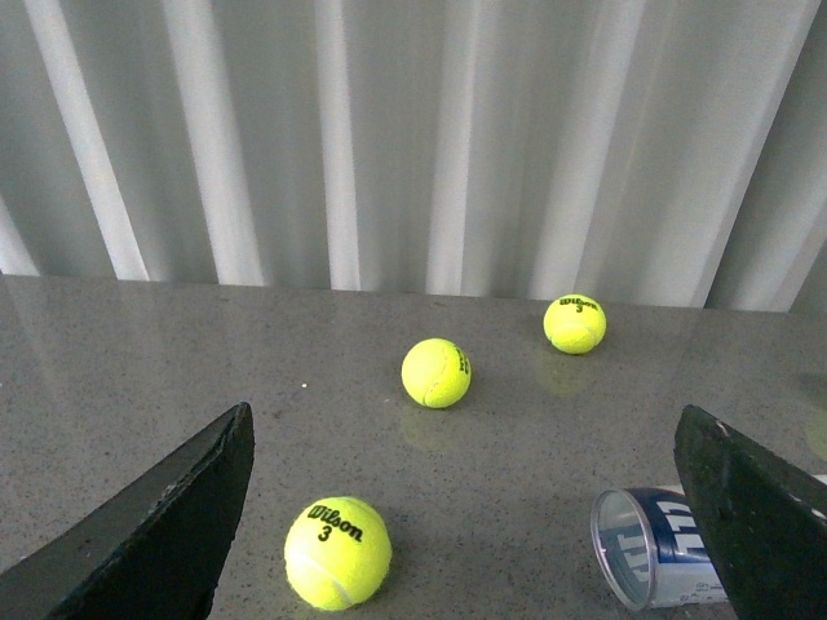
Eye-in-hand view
How much more forward travel do the fingers need to be level with the yellow-green ball located at x=337, y=548? Tell me briefly.
Something like 0.122 metres.
Estimate the vertical offset, in the gripper frame, from the end-effector axis to the yellow-green ball located at x=337, y=548. Tell me briefly.
Go 0.207 metres down.
Where does the yellow-green ball located at x=337, y=548 sit laterally compared with the fingertips? Reply in plain English.
0.054 metres to the left to line up with the yellow-green ball located at x=337, y=548.
